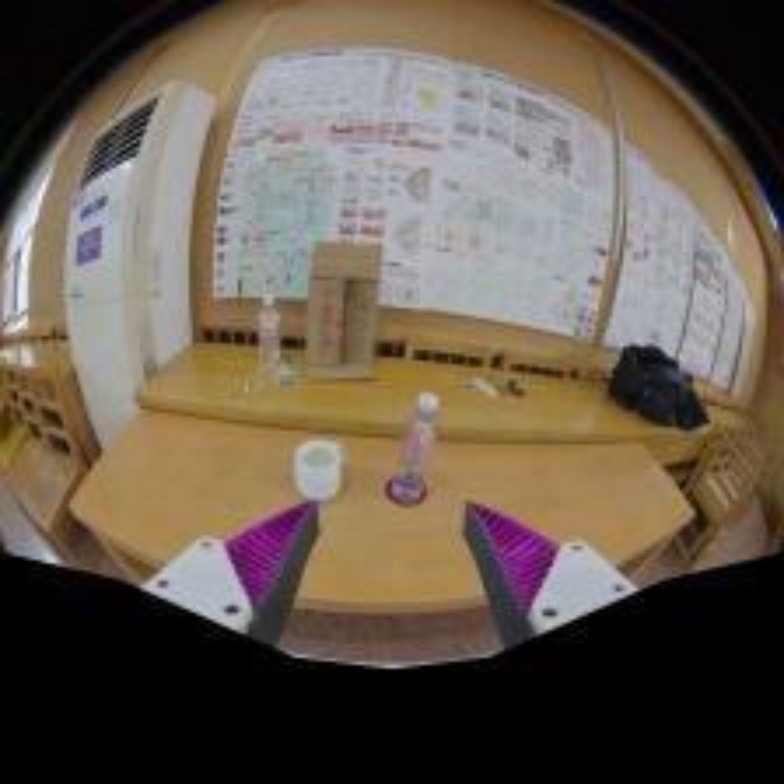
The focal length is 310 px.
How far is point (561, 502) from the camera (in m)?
0.629
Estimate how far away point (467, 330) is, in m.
1.184
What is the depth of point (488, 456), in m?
0.772
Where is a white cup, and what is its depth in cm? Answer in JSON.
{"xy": [320, 470], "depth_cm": 51.9}
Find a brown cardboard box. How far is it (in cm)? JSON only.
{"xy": [344, 278], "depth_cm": 87.5}
